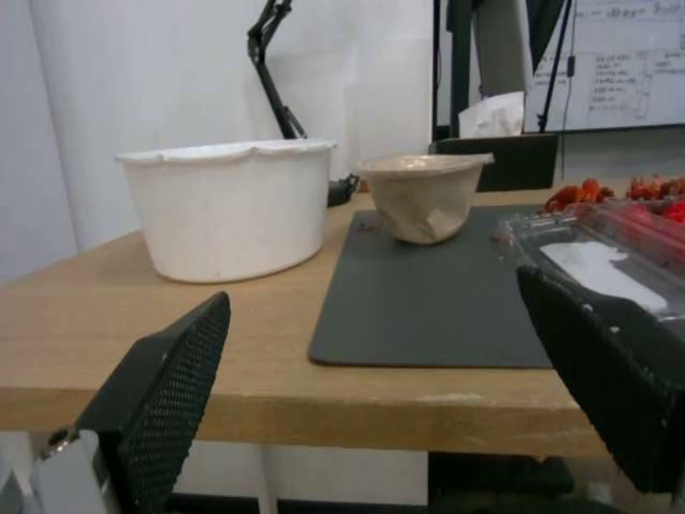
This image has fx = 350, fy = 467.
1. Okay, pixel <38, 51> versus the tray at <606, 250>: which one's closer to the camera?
tray at <606, 250>
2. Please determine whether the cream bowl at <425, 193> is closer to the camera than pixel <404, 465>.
yes
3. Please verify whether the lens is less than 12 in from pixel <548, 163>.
no
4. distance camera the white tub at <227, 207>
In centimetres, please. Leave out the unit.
30.1
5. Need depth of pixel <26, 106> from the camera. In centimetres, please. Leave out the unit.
74.3
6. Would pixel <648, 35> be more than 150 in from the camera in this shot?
no
